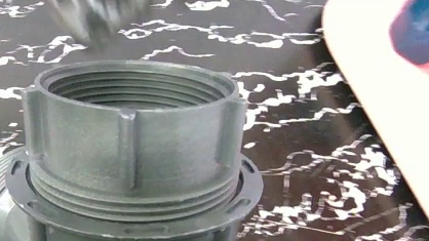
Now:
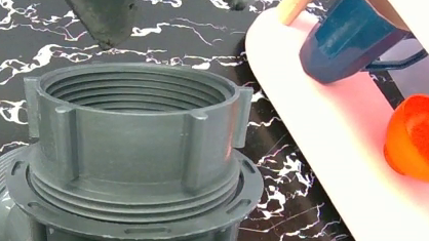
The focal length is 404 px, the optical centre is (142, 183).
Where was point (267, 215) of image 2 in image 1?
[341, 215]
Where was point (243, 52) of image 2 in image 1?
[320, 29]
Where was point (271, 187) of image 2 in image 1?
[346, 183]
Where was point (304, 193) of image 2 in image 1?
[386, 191]
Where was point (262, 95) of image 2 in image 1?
[340, 78]
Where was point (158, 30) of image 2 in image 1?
[225, 3]
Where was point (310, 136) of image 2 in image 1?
[397, 126]
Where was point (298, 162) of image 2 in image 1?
[380, 155]
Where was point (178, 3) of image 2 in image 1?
out of view
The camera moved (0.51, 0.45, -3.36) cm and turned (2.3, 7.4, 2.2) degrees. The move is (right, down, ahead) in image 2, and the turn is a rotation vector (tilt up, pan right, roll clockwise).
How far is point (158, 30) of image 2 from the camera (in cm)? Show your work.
In image 1: (225, 3)
Lens distortion: small
Without the rotation = (225, 3) rotated by (-2.3, -7.4, -2.2) degrees = (164, 23)
Shift in y = 23 - 30 = -7 px, too small to triangulate
Estimated depth ≈ 48.7 cm
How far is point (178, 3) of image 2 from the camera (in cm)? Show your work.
In image 1: out of view, so can't triangulate
Estimated depth ≈ 51.8 cm
